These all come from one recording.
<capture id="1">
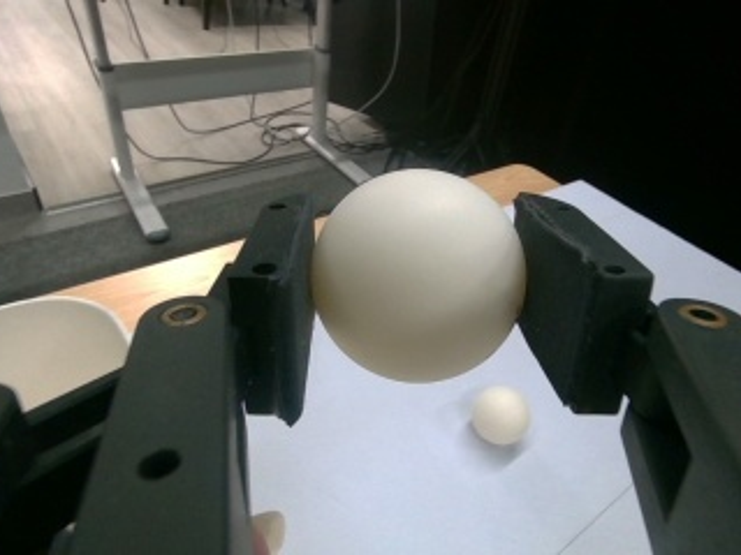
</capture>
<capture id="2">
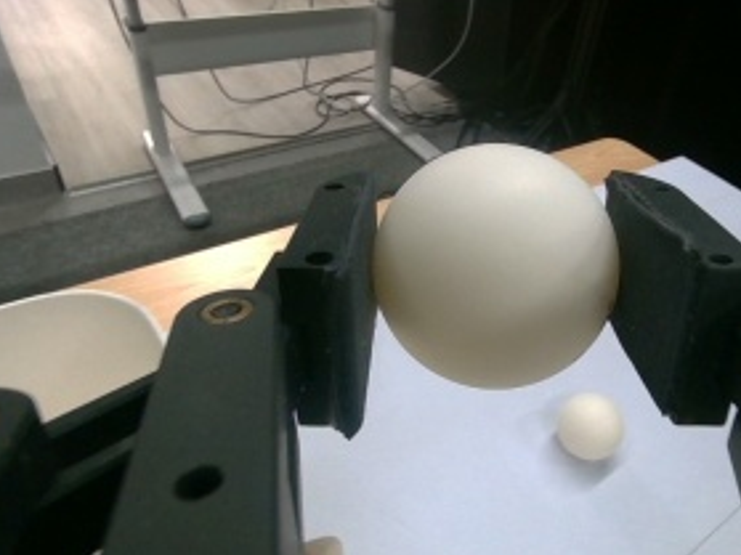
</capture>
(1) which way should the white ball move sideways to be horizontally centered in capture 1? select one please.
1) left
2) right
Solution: 1) left
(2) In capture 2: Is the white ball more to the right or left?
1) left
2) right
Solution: 2) right
